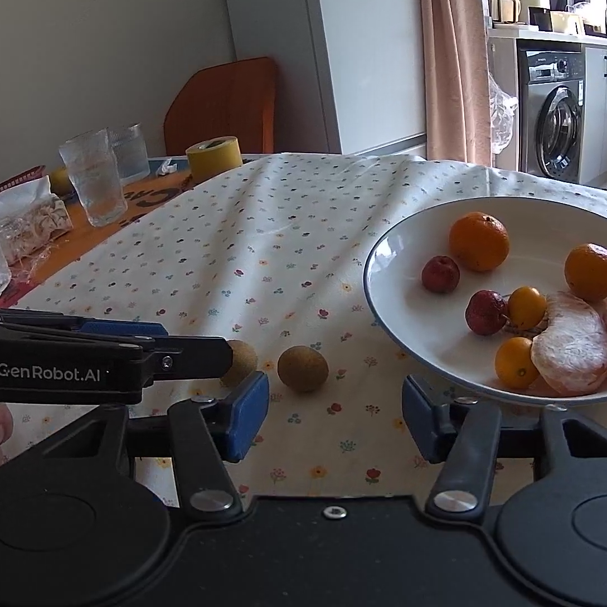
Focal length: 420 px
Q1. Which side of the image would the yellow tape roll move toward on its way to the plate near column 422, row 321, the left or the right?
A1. right

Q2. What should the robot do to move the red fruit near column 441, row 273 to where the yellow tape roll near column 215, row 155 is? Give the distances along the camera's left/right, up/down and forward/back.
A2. left by 241 mm, up by 175 mm and forward by 295 mm

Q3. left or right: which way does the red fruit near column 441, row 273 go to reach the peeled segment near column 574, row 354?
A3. right

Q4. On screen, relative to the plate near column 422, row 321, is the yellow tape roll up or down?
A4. up

